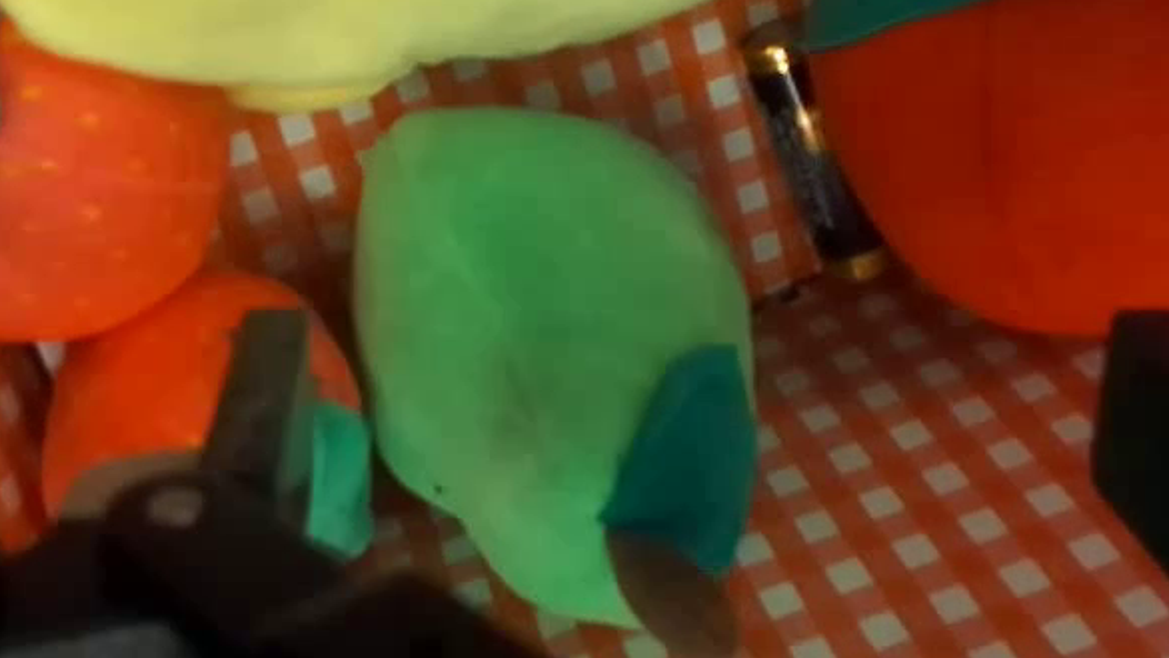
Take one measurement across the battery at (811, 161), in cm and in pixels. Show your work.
True size ≈ 4.9 cm
Opposite edges: (756, 31), (863, 281)
Apparent size = √((863 - 756)² + (281 - 31)²) = 272 px
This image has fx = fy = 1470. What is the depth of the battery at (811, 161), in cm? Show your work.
Distance = focal length · true size / apparent size = 1470 · 4.9 / 272 = 26.5 cm
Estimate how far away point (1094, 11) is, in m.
0.19
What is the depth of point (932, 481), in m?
0.22
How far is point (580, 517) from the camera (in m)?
0.19
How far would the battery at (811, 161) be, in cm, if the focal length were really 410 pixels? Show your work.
Distance = focal length · true size / apparent size = 410 · 4.9 / 272 = 7.4 cm
